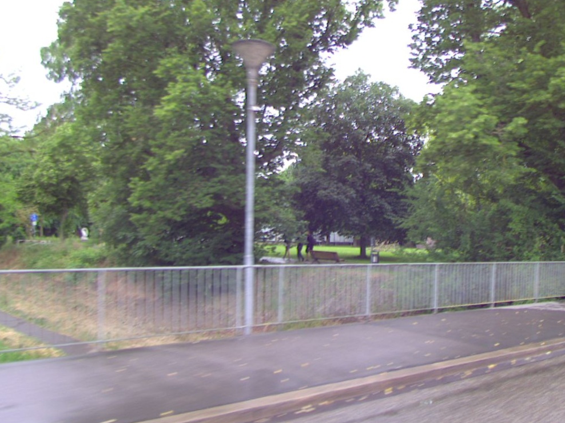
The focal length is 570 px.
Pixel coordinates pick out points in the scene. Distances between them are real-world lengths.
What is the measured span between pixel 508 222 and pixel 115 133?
1618 centimetres

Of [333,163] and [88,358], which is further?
[333,163]

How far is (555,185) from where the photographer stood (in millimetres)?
17251

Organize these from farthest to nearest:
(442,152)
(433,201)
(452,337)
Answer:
(433,201), (442,152), (452,337)

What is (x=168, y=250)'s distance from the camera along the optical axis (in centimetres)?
2729

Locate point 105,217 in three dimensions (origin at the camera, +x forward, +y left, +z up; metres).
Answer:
(29.78, 9.01, -0.35)

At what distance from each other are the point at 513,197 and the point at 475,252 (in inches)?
85.2

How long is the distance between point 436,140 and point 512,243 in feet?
17.3

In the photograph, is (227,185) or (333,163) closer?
(227,185)

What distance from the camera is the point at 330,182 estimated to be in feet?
115

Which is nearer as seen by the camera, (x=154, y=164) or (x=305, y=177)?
(x=154, y=164)

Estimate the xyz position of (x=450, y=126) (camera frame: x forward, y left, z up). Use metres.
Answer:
(13.45, -4.02, 1.95)

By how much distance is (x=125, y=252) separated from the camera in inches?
1137

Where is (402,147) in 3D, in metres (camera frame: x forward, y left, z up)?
(35.57, -7.59, 3.87)

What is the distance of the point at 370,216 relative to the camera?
34947mm

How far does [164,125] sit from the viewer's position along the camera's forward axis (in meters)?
22.2

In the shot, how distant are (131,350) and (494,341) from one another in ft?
65.5

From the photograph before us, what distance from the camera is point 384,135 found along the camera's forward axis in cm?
3964

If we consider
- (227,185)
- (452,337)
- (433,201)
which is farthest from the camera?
(227,185)

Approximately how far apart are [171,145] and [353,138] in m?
18.2

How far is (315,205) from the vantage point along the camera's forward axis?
3625 centimetres

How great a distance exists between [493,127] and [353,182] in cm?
2240

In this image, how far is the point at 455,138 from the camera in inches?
504
